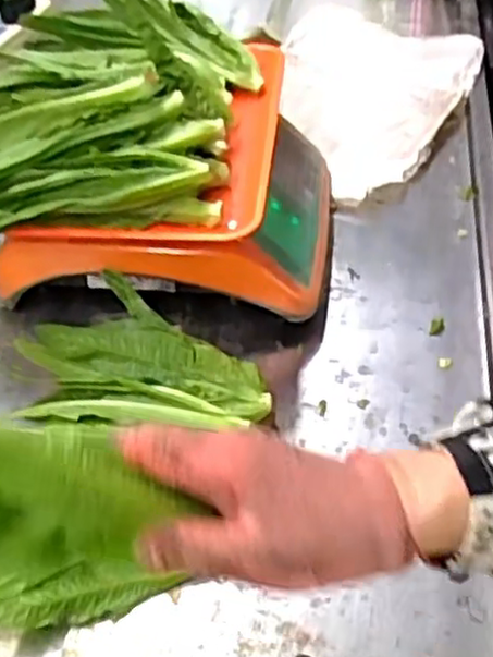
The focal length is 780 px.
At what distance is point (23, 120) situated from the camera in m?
0.617

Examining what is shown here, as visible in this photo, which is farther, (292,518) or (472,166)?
(472,166)

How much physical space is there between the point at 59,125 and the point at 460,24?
640 millimetres

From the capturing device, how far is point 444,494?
0.332 m

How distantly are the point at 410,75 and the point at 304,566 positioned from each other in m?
0.741

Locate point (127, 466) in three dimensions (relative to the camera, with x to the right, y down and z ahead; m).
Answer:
(-0.052, 0.061, 0.335)

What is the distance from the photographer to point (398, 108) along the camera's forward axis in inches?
35.41

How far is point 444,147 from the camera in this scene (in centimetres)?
85.6

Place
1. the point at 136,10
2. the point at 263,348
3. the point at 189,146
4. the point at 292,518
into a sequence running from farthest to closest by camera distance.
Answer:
1. the point at 136,10
2. the point at 263,348
3. the point at 189,146
4. the point at 292,518

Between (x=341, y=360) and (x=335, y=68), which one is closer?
(x=341, y=360)

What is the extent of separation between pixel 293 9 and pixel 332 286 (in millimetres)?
705

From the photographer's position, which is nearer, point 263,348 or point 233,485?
point 233,485

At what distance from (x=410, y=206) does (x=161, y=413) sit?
39.2 cm

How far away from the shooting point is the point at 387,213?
806 millimetres

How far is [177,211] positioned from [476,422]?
0.315 metres

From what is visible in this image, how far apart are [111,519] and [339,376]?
1.144 feet

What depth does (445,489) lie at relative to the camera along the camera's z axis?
334mm

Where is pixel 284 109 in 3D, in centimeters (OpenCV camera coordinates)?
(4.3, -25.0, 93.8)

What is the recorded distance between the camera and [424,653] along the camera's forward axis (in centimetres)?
48.4

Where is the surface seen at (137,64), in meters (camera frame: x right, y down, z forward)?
(-0.092, -0.219, 0.681)

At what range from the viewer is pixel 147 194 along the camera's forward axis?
58.2cm

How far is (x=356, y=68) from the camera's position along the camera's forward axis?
0.952m

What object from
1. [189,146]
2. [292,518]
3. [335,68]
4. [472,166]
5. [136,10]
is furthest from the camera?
[335,68]
